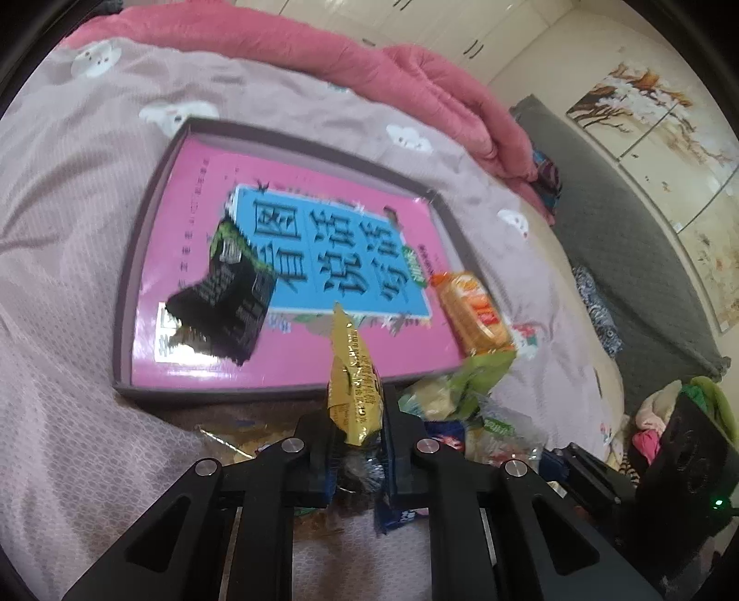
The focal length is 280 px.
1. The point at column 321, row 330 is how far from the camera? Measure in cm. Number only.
17.8
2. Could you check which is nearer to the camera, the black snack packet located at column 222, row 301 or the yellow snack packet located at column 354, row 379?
yellow snack packet
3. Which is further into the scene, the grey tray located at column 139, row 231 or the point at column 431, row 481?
grey tray located at column 139, row 231
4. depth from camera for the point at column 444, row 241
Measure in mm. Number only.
315
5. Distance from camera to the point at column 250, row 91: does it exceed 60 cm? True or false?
False
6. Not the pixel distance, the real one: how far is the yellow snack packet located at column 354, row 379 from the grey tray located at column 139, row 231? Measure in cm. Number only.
13.8
